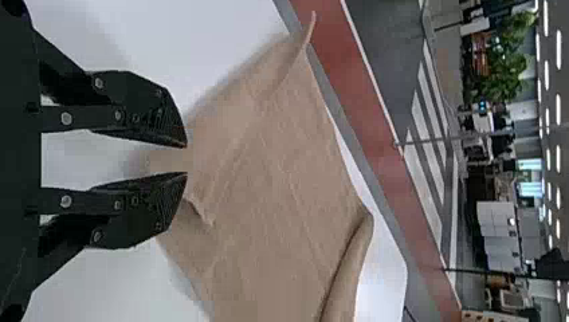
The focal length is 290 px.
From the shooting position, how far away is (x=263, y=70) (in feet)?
1.232

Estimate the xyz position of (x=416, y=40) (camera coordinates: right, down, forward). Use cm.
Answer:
(234.5, -211.5, 512.9)

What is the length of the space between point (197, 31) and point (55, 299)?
268 millimetres

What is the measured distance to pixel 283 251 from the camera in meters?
0.381

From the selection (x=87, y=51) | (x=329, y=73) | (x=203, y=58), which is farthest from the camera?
(x=329, y=73)

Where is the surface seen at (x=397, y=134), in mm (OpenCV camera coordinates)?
(1399, -309, 3586)

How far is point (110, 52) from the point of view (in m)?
0.238

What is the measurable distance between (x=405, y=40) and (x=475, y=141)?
13.606 feet

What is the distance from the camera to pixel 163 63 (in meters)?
0.276

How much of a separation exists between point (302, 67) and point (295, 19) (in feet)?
5.715

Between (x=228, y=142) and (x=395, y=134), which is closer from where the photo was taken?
(x=228, y=142)

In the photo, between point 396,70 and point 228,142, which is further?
point 396,70

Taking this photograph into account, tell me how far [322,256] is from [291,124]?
0.682 feet

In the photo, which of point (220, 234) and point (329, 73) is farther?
point (329, 73)

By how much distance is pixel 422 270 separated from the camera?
12.600 ft

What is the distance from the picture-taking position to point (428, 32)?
587.7cm

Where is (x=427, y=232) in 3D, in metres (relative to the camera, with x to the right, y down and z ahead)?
(2.116, 1.083, 4.285)

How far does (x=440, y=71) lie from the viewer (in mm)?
6592

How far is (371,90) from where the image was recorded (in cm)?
300.3

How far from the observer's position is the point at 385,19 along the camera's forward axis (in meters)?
3.748

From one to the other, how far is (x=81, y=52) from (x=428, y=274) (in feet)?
15.567

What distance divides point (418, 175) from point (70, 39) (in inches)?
176.74

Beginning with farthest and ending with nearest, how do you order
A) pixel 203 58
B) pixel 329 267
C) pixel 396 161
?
pixel 396 161 → pixel 329 267 → pixel 203 58
